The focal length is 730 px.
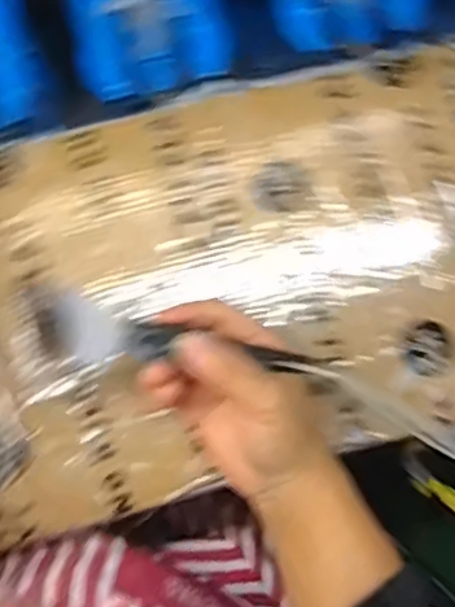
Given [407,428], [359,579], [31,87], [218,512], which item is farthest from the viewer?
[218,512]

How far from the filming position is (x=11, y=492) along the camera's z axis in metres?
0.445

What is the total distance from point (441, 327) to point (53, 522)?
0.831ft

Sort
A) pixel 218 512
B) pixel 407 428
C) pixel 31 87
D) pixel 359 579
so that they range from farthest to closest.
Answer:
pixel 218 512 > pixel 31 87 > pixel 407 428 > pixel 359 579

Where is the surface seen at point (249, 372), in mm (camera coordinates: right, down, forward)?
(12, 34, 367)

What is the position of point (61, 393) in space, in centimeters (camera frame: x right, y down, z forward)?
(-9.7, 5.3, 45.0)

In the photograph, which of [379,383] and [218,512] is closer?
[379,383]

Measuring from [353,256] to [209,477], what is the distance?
0.514 feet

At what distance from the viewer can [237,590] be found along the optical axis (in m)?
0.542

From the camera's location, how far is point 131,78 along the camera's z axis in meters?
0.507

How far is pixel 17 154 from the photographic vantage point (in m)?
0.466

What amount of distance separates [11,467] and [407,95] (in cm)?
32.9

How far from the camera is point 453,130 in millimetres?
439

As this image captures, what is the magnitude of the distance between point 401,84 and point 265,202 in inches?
4.56

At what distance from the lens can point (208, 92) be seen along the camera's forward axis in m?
0.466

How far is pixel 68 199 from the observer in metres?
0.462

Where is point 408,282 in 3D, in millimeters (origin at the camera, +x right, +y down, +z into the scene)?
(111, -13, 433)

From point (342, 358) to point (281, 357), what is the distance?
0.065 m

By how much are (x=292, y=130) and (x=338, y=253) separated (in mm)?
83

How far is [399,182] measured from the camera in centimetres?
44.1

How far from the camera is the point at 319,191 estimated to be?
17.46 inches

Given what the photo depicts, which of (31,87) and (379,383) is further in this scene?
(31,87)

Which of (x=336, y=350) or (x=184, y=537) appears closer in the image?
(x=336, y=350)
